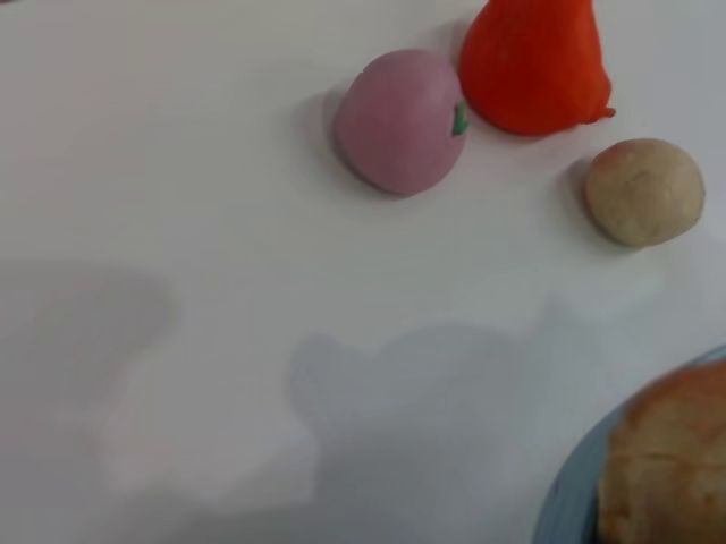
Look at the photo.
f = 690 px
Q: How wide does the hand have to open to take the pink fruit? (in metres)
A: Approx. 0.061 m.
